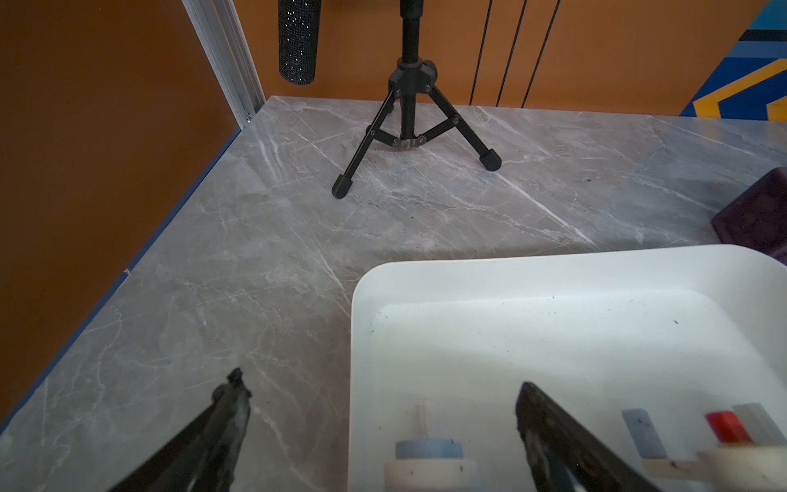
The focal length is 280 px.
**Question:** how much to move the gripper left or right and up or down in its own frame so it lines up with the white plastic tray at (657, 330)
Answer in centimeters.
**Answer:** 18.5 cm to the right / 4.7 cm down

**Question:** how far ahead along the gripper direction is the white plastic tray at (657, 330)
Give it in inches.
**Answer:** 3.1 in

